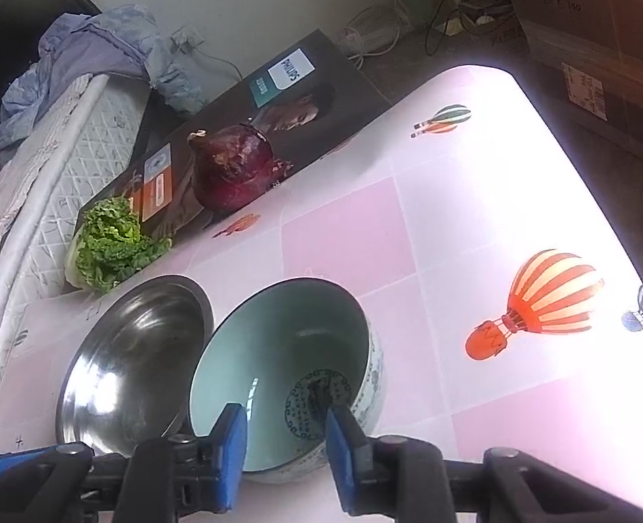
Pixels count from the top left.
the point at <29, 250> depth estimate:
851mm
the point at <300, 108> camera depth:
642mm
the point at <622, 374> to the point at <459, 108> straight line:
267mm
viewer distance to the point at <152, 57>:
1323mm
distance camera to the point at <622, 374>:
224mm
